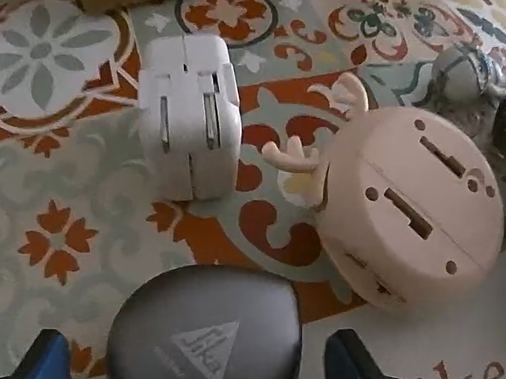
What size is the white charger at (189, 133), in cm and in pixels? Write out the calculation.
True size: about 5.5 cm
Opposite edges: (187, 35), (192, 199)
Size in pixels = sqrt((192 - 187)^2 + (199 - 35)^2) = 164 px
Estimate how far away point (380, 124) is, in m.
0.13
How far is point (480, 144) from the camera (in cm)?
17.0
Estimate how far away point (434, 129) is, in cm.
12.8
